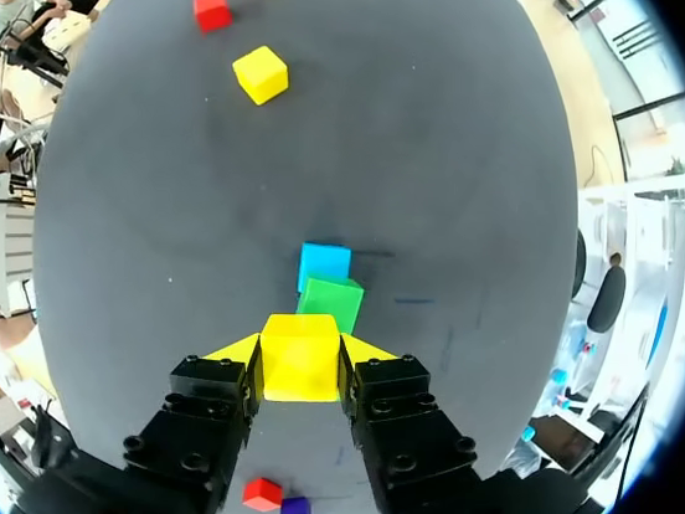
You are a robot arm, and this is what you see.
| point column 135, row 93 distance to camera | 0.15 meters |
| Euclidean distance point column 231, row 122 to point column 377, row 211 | 0.13 meters |
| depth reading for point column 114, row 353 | 0.17 meters |
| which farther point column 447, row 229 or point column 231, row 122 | point column 447, row 229 |
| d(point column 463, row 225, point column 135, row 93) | 0.32 meters |
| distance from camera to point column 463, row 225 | 0.21 meters |
